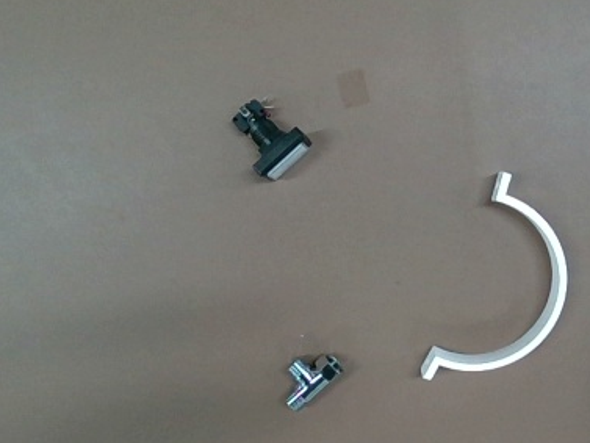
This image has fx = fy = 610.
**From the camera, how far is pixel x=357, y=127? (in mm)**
539 mm.

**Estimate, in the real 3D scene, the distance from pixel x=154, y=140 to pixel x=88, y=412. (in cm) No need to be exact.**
26 cm.

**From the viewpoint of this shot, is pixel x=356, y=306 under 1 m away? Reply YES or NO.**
YES.

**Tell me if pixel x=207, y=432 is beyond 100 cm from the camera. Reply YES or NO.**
NO.

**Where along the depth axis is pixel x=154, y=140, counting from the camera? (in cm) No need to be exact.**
57 cm.

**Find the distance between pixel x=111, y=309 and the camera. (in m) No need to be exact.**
0.58 m.

